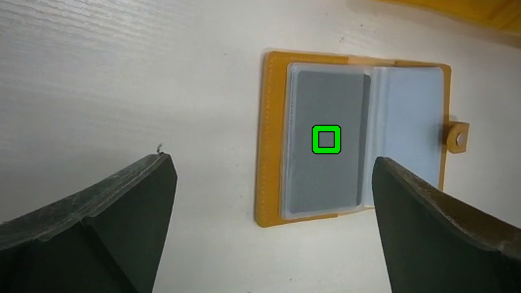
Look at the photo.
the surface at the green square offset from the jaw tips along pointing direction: 8 cm
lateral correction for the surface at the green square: right
